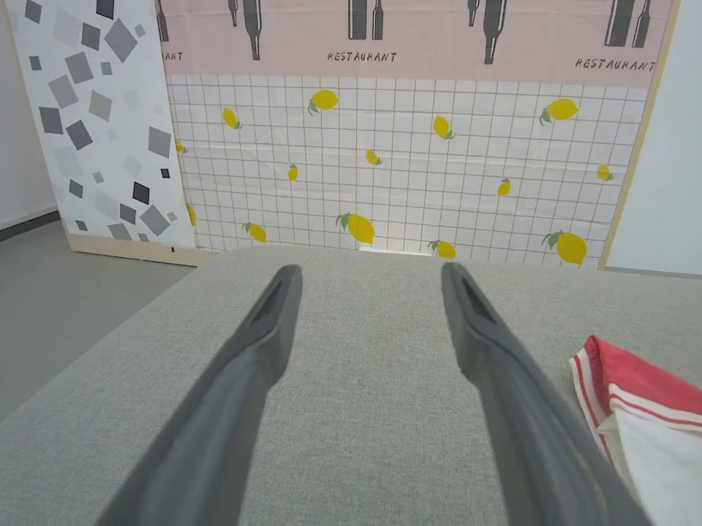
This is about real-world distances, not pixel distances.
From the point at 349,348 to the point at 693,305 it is 41 cm.
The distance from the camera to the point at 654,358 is 31 cm.
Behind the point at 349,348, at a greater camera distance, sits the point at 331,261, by 18 cm.
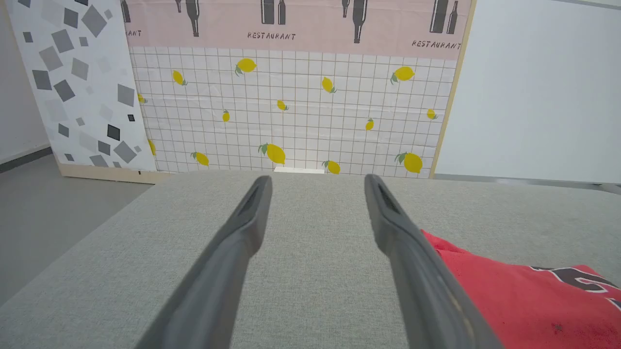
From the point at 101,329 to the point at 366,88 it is 92 cm.
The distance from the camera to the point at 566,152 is 113 cm.
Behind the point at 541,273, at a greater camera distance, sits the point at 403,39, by 59 cm.
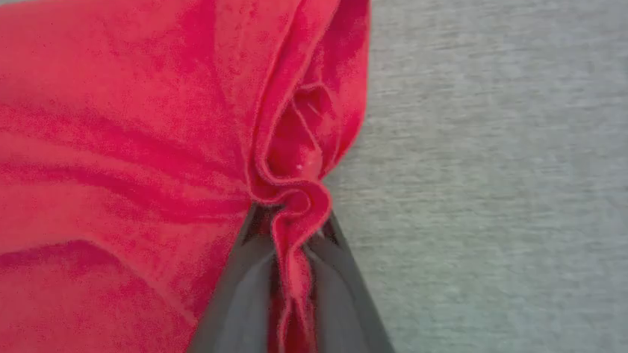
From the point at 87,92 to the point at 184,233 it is 5 cm.
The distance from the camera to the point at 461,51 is 10 cm.
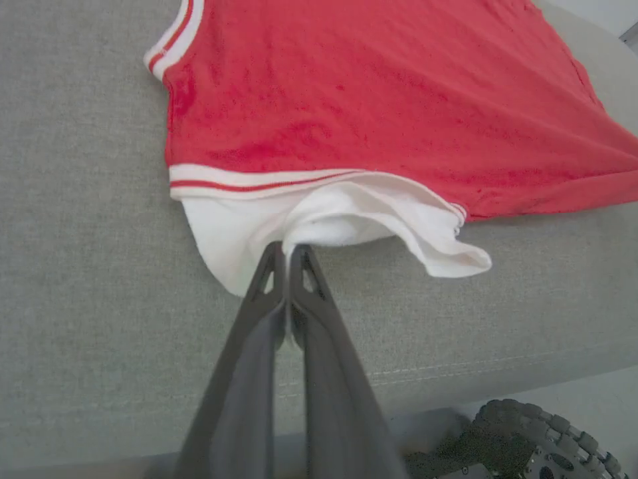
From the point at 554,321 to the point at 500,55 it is 24 cm.
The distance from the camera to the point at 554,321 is 26 cm.
